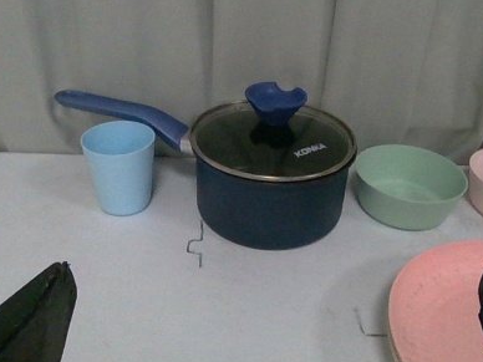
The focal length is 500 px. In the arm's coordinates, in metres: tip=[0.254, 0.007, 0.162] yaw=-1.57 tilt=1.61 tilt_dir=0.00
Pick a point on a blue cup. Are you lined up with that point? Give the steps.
Blue cup: pixel (121, 167)
Spot straight below the gripper: below the image
Gap right in the image: about -0.103 m
Gap up in the image: about 0.365 m
Image right, in the arm's axes = (cos(yaw), sin(yaw)) = (cos(-1.57), sin(-1.57)) = (0.001, -1.000)
Image up, in the arm's axes = (-sin(yaw), cos(yaw)) = (1.000, 0.001)
Move = gap right * image right + gap up * image up = -0.103 * (0.001, -1.000) + 0.365 * (1.000, 0.001) = (0.365, 0.103) m
Goal = tip + move = (0.254, 0.007) + (0.365, 0.103) = (0.619, 0.110) m
Length of the move = sqrt(0.365^2 + 0.103^2) = 0.379 m
Lined up (within 0.02 m)? 0.379 >= 0.02, so no
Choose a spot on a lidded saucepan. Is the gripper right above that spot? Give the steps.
Lidded saucepan: pixel (274, 193)
Spot straight below the gripper: below the image
Gap right in the image: about 0.047 m
Gap up in the image: about 0.310 m
Image right, in the arm's axes = (cos(yaw), sin(yaw)) = (cos(-1.57), sin(-1.57)) = (0.001, -1.000)
Image up, in the arm's axes = (-sin(yaw), cos(yaw)) = (1.000, 0.001)
Move = gap right * image right + gap up * image up = 0.047 * (0.001, -1.000) + 0.310 * (1.000, 0.001) = (0.310, -0.047) m
Goal = tip + move = (0.254, 0.007) + (0.310, -0.047) = (0.564, -0.040) m
Length of the move = sqrt(0.310^2 + (-0.047)^2) = 0.314 m
Lined up (within 0.02 m)? 0.314 >= 0.02, so no
